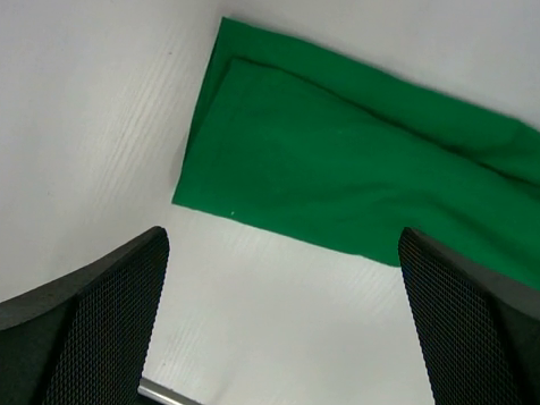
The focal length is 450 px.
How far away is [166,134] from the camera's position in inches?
14.02

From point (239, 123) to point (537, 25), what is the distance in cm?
22.8

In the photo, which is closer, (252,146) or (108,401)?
(108,401)

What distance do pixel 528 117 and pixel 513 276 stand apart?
0.433 feet

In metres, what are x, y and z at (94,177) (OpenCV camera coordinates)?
(-0.145, -0.021, 0.374)

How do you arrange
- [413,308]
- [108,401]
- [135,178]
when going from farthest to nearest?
[135,178] → [413,308] → [108,401]

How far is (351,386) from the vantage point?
0.432 metres

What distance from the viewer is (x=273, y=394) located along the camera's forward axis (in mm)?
442

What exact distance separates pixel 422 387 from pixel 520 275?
147 millimetres

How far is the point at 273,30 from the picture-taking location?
0.320 metres

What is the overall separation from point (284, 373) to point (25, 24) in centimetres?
36.9

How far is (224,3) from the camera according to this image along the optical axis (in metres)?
0.317

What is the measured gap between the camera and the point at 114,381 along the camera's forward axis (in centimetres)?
10.5

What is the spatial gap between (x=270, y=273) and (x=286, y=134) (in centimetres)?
12.7

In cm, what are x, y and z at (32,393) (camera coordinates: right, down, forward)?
(-3.7, 3.0, 7.3)

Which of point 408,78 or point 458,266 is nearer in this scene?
point 458,266

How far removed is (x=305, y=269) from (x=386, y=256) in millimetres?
70

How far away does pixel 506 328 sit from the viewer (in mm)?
77

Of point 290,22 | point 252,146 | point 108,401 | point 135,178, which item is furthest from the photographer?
point 135,178

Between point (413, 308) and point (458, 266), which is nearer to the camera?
point (458, 266)

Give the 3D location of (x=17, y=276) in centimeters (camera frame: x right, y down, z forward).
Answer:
(-22.8, 6.6, 41.5)

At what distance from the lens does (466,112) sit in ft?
1.076

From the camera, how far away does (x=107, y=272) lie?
105mm
